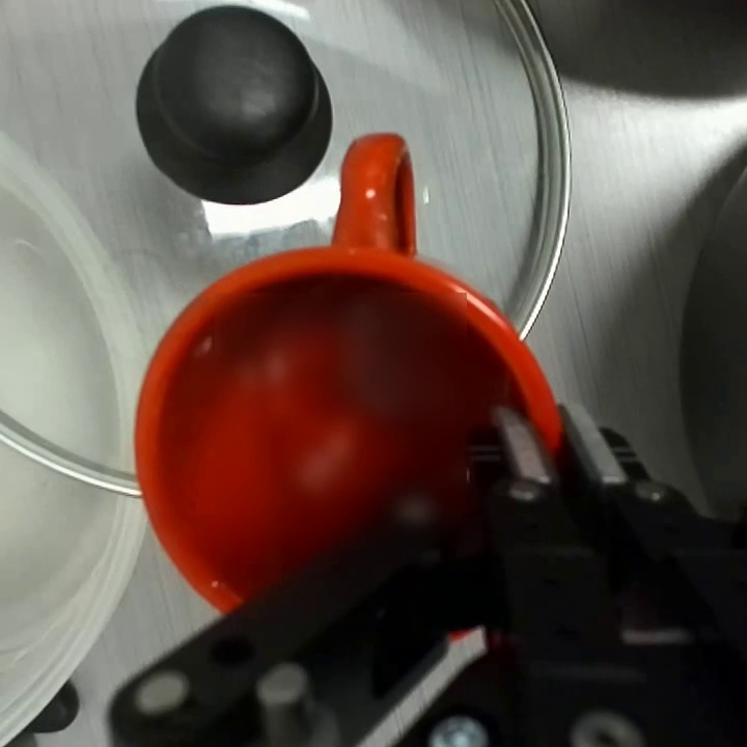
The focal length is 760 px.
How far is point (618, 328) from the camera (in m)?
0.301
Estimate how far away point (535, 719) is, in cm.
7.5
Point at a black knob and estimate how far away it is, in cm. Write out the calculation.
Position in the image: (238, 103)
Edges: (150, 157), (313, 61)
Size in the image = sqrt((313 - 150)**2 + (157 - 61)**2) = 189 px
True size ~ 6.0 cm
Distance from the camera = focal length * true size / size in the image = 760 * 6.0 / 189 = 24.1 cm
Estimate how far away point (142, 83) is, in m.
0.245
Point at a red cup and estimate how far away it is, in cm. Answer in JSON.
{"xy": [295, 415], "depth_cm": 20.9}
